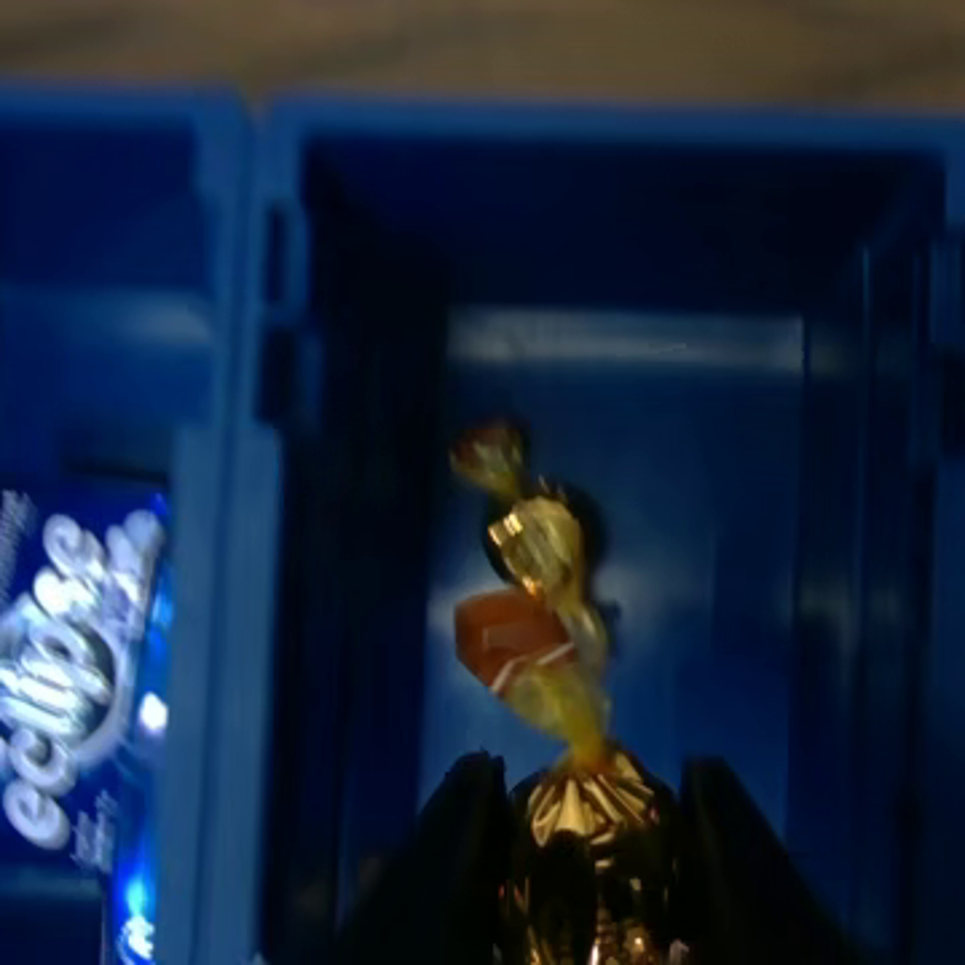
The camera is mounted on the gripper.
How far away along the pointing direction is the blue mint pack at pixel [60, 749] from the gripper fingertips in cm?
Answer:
4.9
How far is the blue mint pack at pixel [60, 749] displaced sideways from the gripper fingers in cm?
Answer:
10.8 to the left
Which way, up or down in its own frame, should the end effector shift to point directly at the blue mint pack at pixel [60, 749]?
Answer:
down
